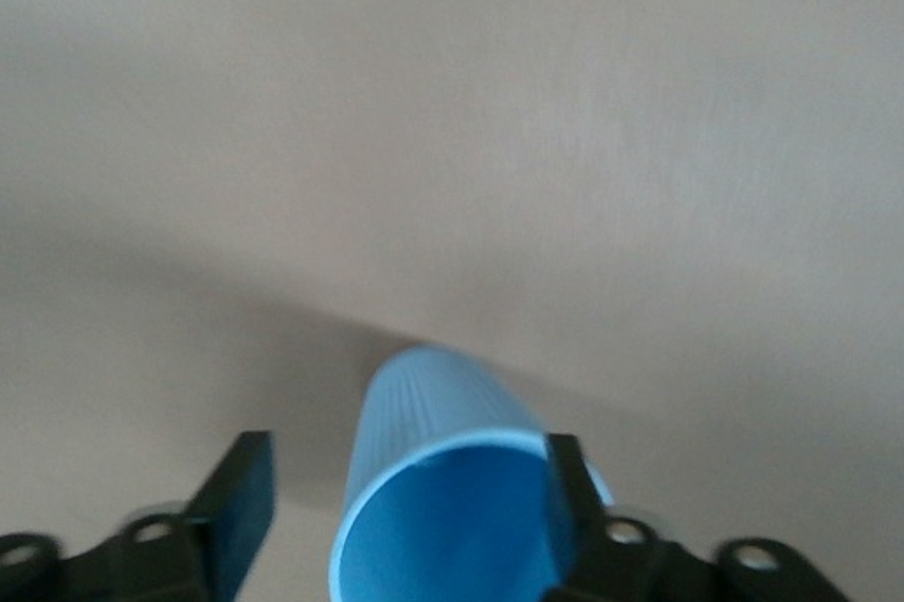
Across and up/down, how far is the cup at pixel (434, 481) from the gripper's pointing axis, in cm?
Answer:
right: 0.4, down: 4.4
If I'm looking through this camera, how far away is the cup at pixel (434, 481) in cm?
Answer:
26.7
